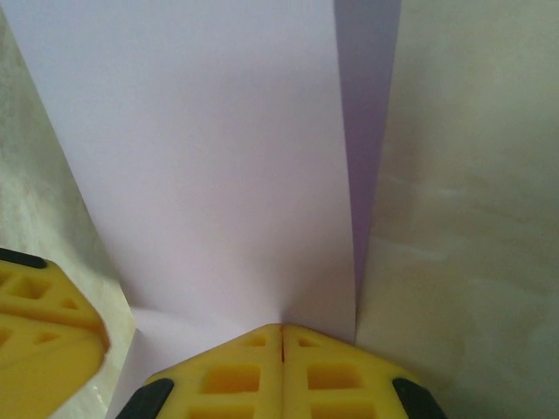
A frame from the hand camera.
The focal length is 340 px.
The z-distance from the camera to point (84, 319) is 111 mm.
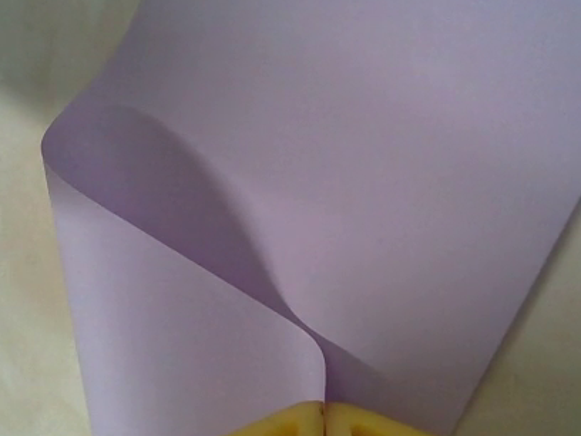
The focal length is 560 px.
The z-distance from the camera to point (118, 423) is 116 mm.
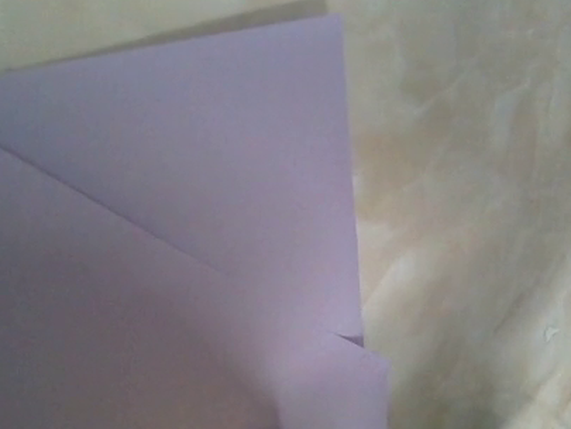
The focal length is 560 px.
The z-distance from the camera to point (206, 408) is 80 mm.
